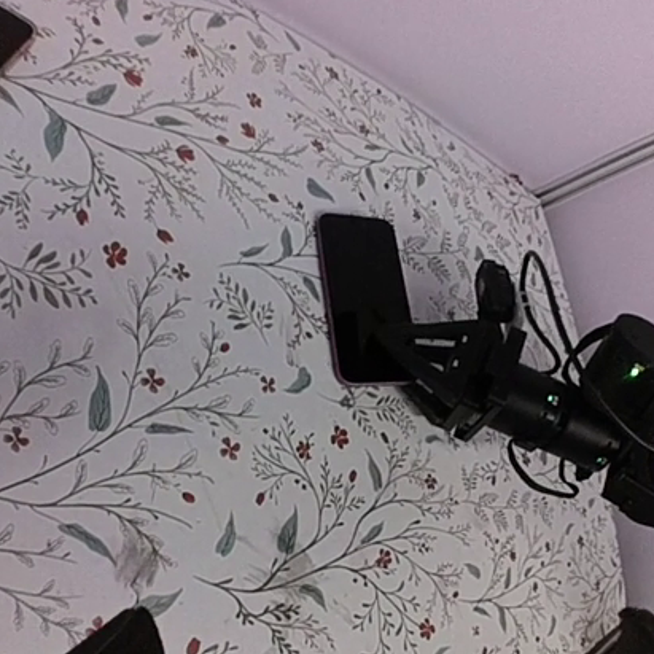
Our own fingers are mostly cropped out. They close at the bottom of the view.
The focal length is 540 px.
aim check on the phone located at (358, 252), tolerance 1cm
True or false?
false
